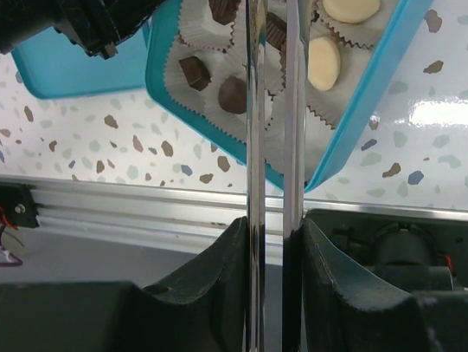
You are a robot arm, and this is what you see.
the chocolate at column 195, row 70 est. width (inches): 0.8
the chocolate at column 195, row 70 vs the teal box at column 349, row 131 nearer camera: teal box
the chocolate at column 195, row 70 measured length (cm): 3.0
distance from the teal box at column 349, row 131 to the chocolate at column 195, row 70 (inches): 6.3
